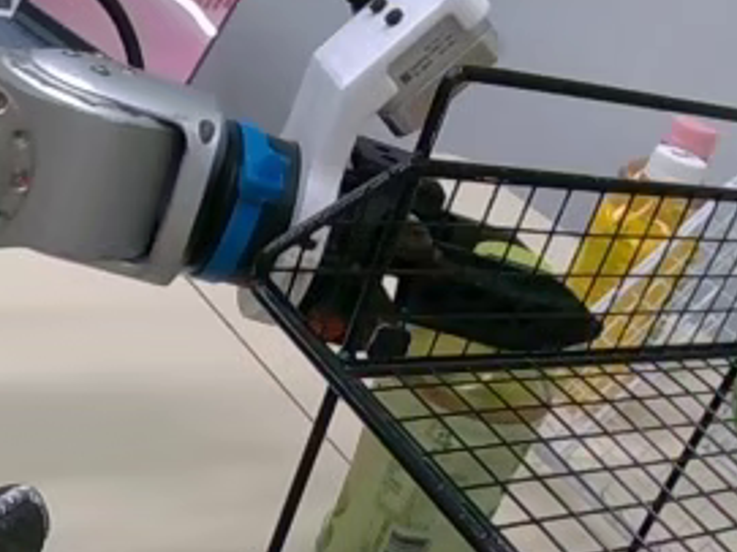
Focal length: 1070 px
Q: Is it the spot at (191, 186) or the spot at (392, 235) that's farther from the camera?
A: spot at (191, 186)
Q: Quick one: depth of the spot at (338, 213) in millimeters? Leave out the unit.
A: 245
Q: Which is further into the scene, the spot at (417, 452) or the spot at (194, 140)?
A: spot at (194, 140)
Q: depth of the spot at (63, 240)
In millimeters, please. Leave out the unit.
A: 311
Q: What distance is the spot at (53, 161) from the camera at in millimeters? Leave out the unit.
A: 295
